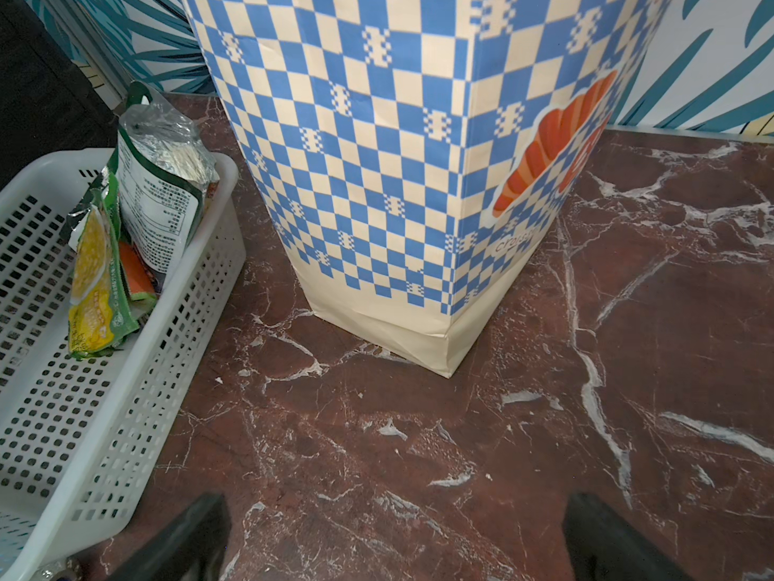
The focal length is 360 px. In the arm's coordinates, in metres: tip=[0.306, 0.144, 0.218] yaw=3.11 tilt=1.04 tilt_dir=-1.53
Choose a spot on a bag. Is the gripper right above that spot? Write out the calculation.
Bag: pixel (390, 160)
Where the gripper would land: (431, 540)
Error right in the image ≈ -0.003 m
Error up in the image ≈ 0.133 m
Image right, in the arm's axes = (cos(yaw), sin(yaw)) = (cos(3.11), sin(3.11)) = (-1.000, 0.032)
Image up, in the arm's axes = (-sin(yaw), cos(yaw)) = (-0.032, -1.000)
Move = error right × image right + error up × image up = -0.003 × (-1.000, 0.032) + 0.133 × (-0.032, -1.000) = (-0.001, -0.133) m
New position = tip + move = (0.306, 0.144) + (-0.001, -0.133) = (0.305, 0.011) m
Distance to move = √((-0.001)² + (-0.133)²) = 0.133 m
Lined up (within 0.02 m)? 0.133 ≥ 0.02, so no
